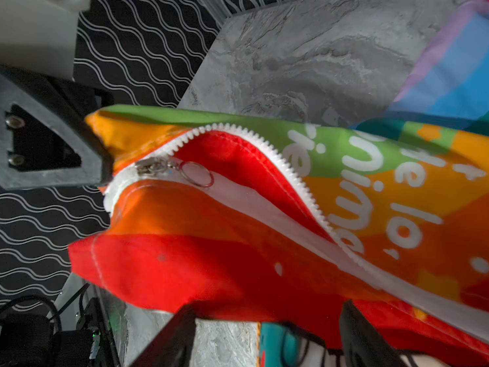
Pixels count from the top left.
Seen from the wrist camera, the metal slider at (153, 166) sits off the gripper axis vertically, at five centimetres up.
